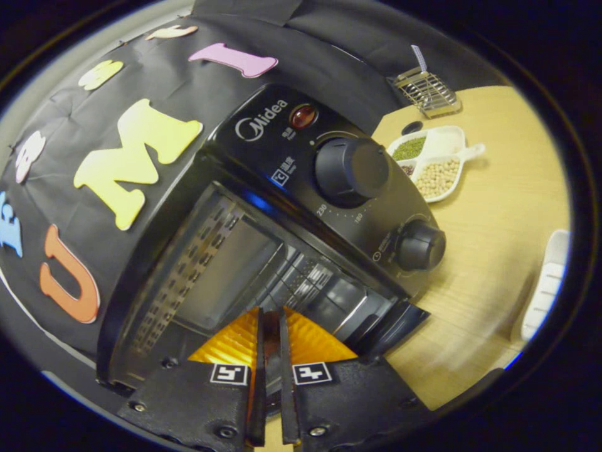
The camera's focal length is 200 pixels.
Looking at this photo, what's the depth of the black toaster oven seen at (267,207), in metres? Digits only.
0.087
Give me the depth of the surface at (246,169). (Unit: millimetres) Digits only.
76
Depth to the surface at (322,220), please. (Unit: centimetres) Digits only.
9.0
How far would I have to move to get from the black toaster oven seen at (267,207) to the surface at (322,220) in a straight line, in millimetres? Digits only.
25
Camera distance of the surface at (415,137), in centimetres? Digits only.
27.8
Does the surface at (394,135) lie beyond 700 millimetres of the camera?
no
